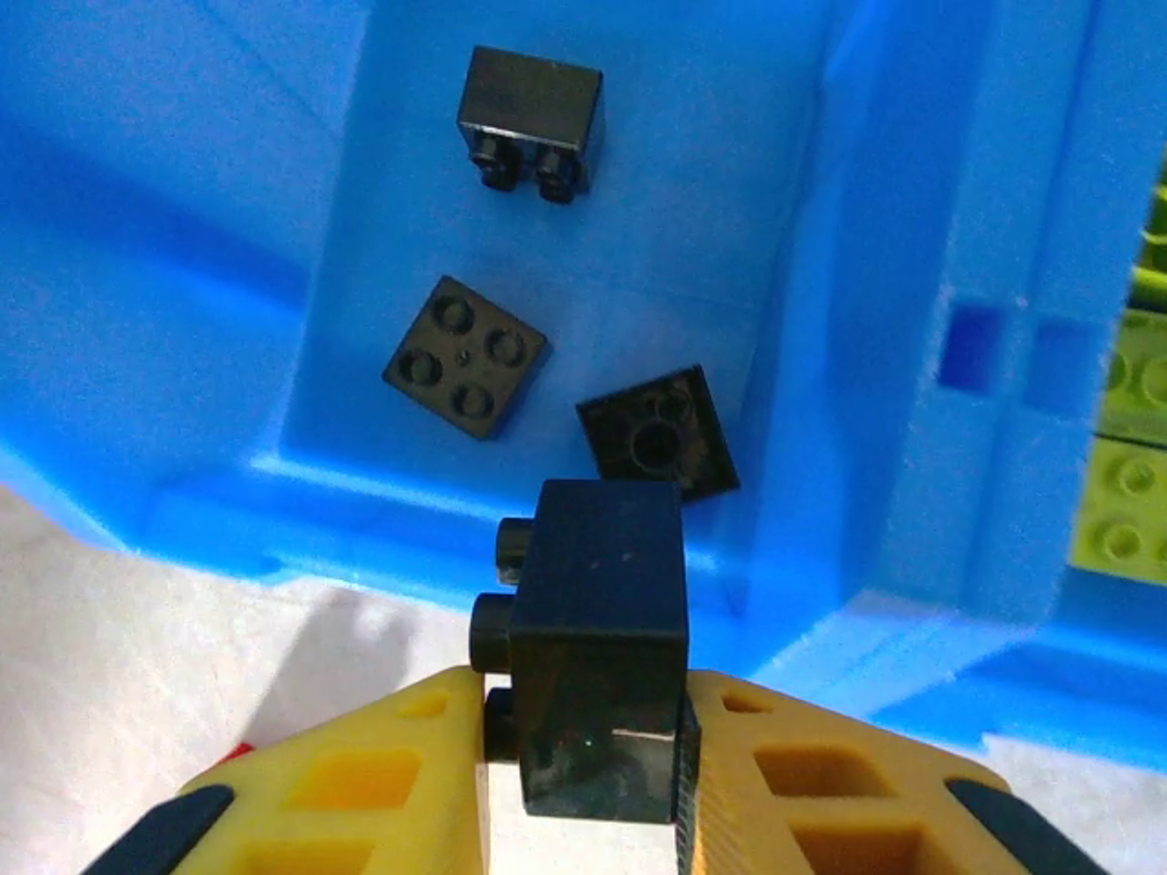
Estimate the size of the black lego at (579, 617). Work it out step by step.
Physical span ≈ 4.2 cm
Edge pixels: (576, 816), (582, 482)
Span in pixels = sqrt((582 - 576)^2 + (816 - 482)^2) = 334 px
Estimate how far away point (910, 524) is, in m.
0.09
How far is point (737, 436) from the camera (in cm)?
19.1
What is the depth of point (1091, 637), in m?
0.19
